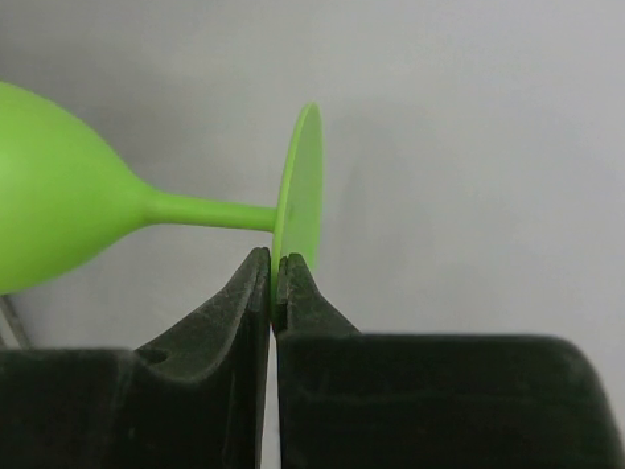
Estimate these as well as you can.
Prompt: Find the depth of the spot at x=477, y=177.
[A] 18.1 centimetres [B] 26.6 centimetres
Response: [B]

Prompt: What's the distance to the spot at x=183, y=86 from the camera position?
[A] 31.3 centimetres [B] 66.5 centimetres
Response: [A]

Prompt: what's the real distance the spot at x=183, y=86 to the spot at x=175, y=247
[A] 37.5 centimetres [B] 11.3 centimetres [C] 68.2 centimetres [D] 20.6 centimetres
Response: [B]

